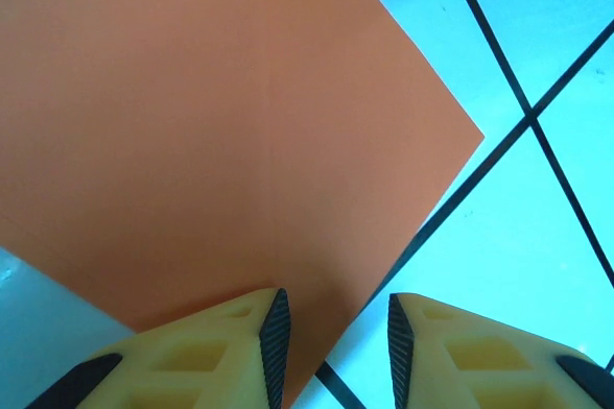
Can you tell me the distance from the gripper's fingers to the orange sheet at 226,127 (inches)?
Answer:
The orange sheet at 226,127 is located 1.9 inches from the end effector's fingertips.
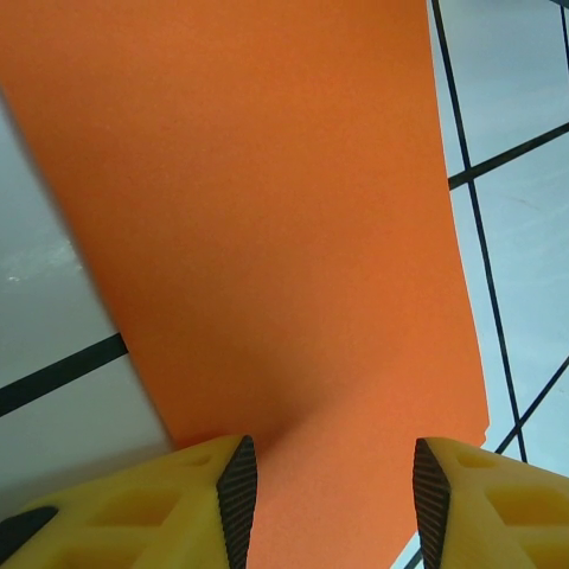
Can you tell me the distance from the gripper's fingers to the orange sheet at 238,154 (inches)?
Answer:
The orange sheet at 238,154 is located 2.5 inches from the end effector's fingertips.
